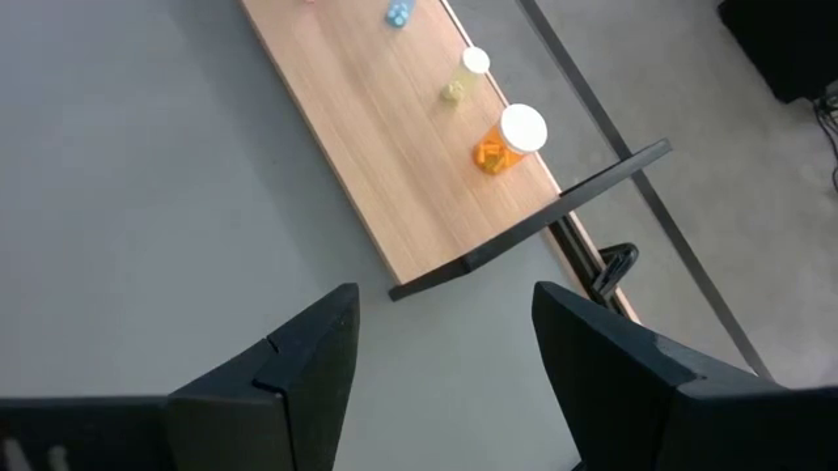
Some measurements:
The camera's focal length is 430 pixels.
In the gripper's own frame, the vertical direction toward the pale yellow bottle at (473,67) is up.
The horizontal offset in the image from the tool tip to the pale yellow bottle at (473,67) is 41 millimeters right.
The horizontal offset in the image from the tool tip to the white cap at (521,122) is 83 millimeters right.
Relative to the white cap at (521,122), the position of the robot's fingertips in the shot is lower.
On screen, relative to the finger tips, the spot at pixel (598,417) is lower.
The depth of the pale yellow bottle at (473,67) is 374 millimeters.
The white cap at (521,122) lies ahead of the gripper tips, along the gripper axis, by 286 millimeters.
